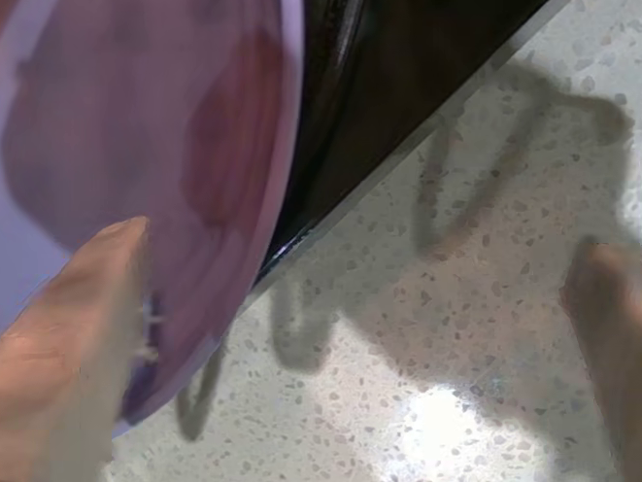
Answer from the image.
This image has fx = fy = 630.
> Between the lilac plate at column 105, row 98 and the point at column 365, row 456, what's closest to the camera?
The lilac plate at column 105, row 98.
